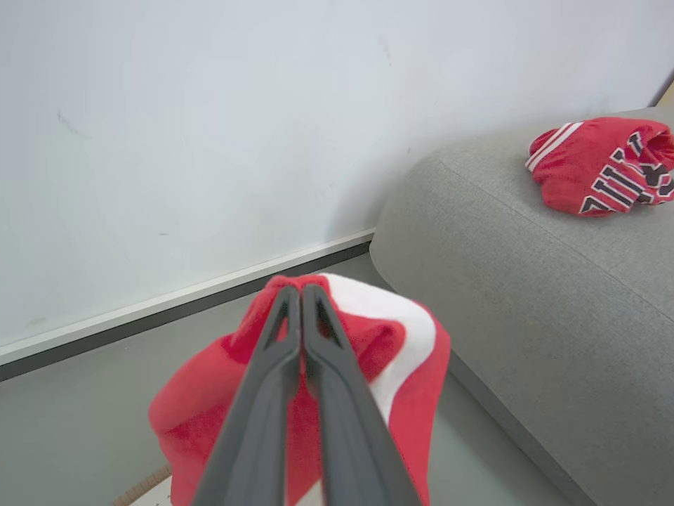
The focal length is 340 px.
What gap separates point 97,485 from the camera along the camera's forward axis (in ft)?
1.27

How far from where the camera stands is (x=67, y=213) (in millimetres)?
378

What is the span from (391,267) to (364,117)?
0.837ft

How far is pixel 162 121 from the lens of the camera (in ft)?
1.27

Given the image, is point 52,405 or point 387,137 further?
point 387,137

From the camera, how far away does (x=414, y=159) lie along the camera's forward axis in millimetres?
741

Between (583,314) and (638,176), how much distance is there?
0.516 feet

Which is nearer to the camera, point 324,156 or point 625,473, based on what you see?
point 625,473

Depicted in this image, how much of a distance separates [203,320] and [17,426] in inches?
12.25

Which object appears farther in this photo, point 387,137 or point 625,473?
point 387,137

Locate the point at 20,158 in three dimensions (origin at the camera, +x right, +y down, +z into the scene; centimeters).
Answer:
(-33.1, -10.1, 31.6)

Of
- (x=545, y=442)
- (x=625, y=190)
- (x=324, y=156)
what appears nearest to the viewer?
(x=625, y=190)

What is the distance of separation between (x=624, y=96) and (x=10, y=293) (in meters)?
1.66

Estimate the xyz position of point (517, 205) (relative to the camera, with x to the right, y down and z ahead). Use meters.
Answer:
(0.225, -0.059, 0.462)

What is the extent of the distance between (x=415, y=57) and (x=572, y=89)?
0.61m

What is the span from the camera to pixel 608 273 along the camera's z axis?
0.40 m

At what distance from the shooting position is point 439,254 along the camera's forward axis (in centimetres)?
52.3

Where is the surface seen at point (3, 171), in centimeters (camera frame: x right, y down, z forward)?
(-34.9, -8.8, 31.2)

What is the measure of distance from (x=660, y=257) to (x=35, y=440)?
31.67 inches

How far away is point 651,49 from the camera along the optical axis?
3.559 feet

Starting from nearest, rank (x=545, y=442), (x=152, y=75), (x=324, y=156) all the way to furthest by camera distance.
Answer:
(x=152, y=75) → (x=545, y=442) → (x=324, y=156)

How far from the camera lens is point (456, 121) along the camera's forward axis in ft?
2.43

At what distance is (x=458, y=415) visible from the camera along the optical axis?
0.58 metres
